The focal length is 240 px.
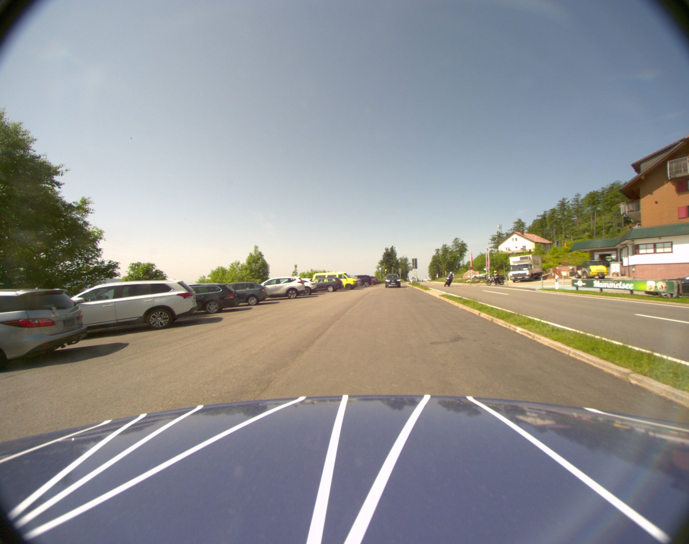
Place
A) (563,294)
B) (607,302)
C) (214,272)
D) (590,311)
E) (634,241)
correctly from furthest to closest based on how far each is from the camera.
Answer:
(634,241)
(214,272)
(563,294)
(607,302)
(590,311)

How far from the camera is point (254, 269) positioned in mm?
23851

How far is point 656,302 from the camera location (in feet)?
35.3

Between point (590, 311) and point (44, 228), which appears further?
point (44, 228)

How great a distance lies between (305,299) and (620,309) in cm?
1612

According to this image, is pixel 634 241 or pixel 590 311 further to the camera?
pixel 634 241

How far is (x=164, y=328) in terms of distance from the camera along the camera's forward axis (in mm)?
8077

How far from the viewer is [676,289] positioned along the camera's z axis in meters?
10.8

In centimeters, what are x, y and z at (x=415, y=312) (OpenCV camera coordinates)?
(292, 157, 1010)

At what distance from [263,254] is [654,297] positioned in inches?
1107

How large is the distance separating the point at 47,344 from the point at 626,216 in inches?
2094

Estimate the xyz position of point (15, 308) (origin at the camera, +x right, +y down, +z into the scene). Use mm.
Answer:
(-6508, 662, 4760)

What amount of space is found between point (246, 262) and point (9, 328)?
20.6m

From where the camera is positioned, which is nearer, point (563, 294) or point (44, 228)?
point (44, 228)

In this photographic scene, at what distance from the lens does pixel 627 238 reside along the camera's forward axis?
93.6 feet

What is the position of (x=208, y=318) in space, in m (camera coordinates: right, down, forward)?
(-6.17, 1.97, 10.85)

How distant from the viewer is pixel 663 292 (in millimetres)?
11221

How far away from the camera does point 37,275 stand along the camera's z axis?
9665 mm

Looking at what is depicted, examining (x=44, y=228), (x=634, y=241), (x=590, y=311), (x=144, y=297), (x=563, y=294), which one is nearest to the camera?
(x=144, y=297)

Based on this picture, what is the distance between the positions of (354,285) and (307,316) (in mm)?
16037

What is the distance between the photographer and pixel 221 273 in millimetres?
22759

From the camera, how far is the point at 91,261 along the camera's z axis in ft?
47.7

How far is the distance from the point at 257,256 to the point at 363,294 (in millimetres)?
12330
